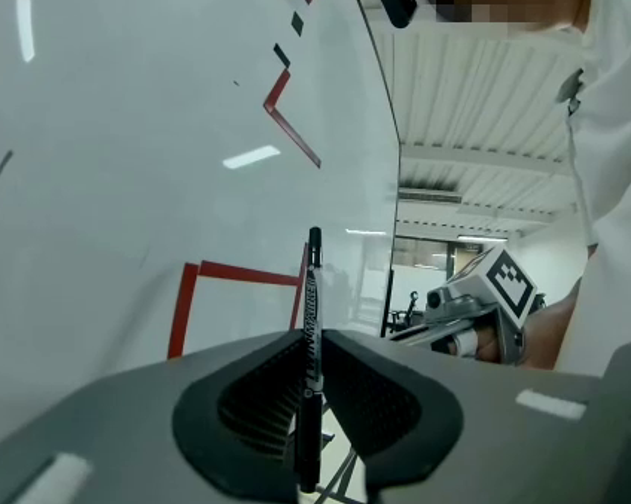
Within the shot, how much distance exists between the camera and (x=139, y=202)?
0.317 feet

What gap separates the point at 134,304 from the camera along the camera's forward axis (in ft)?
0.332

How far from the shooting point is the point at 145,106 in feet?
0.282

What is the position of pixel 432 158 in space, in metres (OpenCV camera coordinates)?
(1.582, -1.227, 2.631)

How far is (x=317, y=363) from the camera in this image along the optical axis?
0.112 meters

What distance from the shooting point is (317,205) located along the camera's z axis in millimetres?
272

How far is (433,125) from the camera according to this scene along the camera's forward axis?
2215mm

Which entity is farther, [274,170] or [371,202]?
[371,202]

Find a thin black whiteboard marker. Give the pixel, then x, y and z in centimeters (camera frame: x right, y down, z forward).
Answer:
(310, 324), at (-0.3, 4.0, 12.0)

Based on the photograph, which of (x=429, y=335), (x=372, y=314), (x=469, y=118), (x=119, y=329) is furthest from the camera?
(x=469, y=118)

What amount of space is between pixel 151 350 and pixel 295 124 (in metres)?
0.228

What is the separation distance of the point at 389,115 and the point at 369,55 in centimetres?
25.8

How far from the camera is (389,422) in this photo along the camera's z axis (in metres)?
0.069

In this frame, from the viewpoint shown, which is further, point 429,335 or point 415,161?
point 415,161

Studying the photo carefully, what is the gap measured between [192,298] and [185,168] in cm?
8.2

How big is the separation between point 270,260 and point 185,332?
9.4 centimetres

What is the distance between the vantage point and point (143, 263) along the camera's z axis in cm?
10.4

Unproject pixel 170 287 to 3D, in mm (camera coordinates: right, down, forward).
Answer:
(-86, 23, 120)
